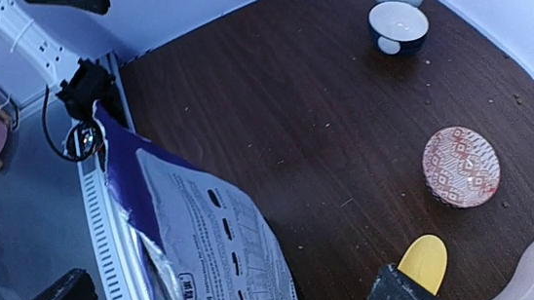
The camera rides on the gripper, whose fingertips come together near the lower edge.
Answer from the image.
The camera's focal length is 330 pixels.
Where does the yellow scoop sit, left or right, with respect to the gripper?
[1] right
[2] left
[1] right
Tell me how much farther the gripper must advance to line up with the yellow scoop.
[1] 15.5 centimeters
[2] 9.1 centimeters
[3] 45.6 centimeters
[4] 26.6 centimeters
[1] 15.5 centimeters
